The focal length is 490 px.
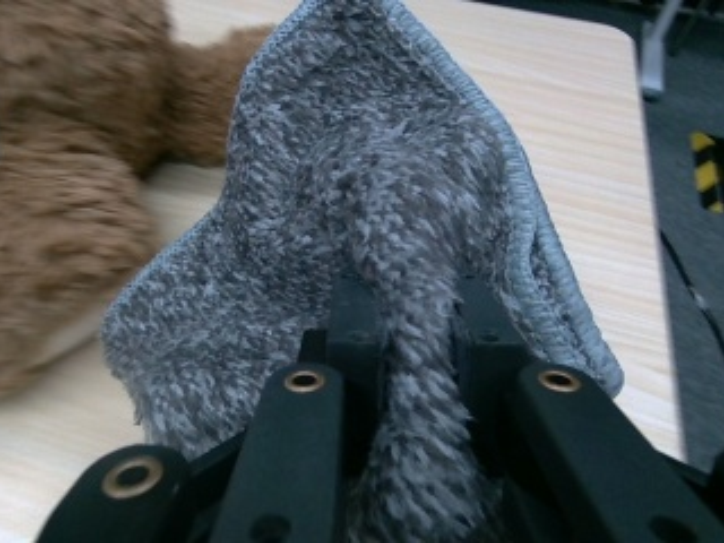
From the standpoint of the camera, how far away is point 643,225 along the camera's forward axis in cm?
27.0

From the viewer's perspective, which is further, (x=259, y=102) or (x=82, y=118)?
(x=82, y=118)

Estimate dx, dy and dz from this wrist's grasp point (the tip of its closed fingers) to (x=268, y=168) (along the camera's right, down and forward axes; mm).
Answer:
(-35, -35, 23)

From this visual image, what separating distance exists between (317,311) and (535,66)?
34.8cm

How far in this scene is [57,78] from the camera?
0.20m

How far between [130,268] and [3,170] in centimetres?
6.1

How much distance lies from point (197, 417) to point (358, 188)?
0.06 meters

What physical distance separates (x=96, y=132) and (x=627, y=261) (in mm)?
263

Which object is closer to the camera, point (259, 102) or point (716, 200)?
point (259, 102)

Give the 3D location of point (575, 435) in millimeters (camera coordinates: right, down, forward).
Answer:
(26, 20, 59)

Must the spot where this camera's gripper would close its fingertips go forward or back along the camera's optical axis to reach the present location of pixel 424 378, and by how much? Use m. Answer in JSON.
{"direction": "back", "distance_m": 0.033}

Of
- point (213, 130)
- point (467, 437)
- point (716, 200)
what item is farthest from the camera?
point (716, 200)

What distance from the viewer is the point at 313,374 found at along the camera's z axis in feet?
0.24

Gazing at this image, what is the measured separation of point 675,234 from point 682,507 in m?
1.31

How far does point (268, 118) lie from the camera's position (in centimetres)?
13.9

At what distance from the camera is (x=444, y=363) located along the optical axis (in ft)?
0.27

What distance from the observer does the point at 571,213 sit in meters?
0.27

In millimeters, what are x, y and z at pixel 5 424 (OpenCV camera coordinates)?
(-136, 58, 186)

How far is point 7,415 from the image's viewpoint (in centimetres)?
18.8

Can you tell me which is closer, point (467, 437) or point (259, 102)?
point (467, 437)

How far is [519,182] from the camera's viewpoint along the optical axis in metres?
0.12

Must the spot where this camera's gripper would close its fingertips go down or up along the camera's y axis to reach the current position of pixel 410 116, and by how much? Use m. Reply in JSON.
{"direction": "up", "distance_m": 0.049}

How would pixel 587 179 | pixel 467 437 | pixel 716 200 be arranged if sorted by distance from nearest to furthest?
1. pixel 467 437
2. pixel 587 179
3. pixel 716 200

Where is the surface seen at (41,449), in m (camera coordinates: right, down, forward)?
(-0.119, 0.066, 0.181)

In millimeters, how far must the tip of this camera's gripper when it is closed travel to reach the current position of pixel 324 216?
26

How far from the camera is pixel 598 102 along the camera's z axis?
35.0 cm
